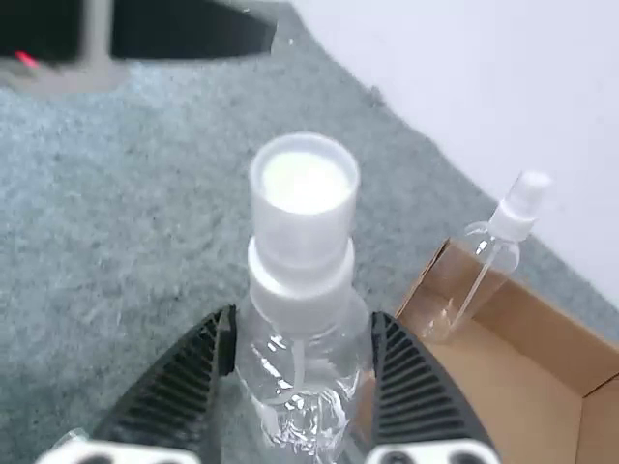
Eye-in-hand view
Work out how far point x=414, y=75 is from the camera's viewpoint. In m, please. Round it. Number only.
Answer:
0.63
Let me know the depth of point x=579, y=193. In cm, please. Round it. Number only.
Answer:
53
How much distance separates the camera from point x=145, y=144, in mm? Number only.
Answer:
431
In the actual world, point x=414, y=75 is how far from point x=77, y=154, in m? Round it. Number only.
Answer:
0.45
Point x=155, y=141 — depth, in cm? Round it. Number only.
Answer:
44
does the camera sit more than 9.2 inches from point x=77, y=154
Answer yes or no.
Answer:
Yes
